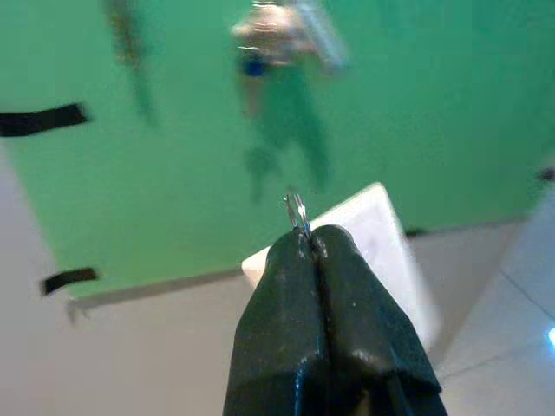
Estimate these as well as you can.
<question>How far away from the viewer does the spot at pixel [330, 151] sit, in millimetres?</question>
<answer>about 310 mm</answer>
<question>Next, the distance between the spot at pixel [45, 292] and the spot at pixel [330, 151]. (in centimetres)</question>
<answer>about 28.1 cm</answer>
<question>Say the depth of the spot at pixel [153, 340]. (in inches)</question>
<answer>about 15.7 in</answer>
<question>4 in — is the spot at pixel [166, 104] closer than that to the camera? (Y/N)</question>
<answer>N</answer>
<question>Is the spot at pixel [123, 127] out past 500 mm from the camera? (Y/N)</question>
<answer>N</answer>
